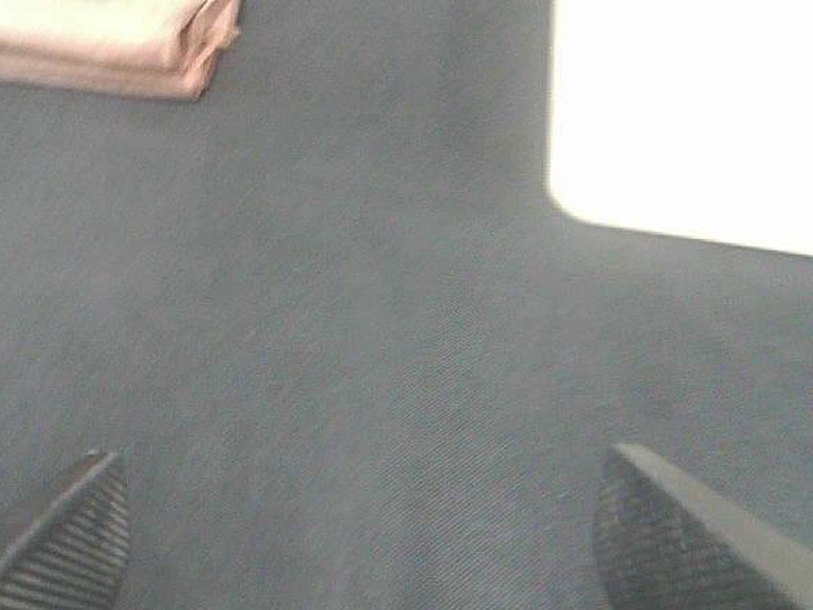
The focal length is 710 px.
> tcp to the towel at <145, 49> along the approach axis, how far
Roughly 16.2 in.
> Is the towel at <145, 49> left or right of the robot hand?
Left.
